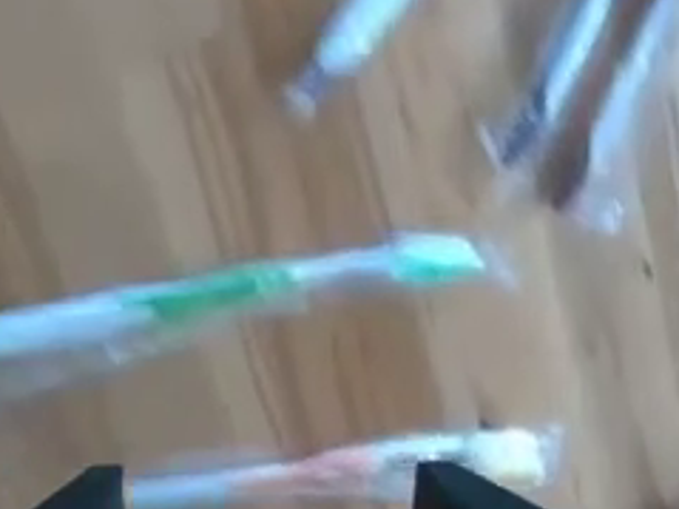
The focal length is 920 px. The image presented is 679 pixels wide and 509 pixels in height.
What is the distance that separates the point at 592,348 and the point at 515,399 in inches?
1.53

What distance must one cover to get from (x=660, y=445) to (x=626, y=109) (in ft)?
0.474

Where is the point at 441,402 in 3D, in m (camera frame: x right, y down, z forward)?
(0.037, 0.056, 0.352)

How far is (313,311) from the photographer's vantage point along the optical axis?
321 mm

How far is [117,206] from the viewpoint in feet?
0.927

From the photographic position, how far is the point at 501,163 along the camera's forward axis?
0.344 metres

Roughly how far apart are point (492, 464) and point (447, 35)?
163 millimetres

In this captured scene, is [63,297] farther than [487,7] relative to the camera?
No

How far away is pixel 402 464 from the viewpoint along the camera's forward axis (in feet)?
1.142

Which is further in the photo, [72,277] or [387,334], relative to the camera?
[387,334]

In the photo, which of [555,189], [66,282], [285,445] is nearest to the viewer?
[66,282]

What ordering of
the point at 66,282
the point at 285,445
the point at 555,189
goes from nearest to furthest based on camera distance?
the point at 66,282, the point at 285,445, the point at 555,189

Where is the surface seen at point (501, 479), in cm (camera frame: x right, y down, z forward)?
(6.3, 8.9, 37.0)

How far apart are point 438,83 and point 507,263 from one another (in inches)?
2.85

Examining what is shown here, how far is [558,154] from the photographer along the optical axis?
1.162 ft

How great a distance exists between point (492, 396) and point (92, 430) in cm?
15.6

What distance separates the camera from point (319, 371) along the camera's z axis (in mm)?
326

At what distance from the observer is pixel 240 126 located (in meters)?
0.298

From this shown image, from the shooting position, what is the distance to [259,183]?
0.304m

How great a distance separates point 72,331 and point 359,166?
111mm

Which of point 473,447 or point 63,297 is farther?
point 473,447

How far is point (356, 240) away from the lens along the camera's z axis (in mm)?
324

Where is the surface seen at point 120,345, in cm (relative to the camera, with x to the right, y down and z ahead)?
(-7.1, 2.9, 29.0)
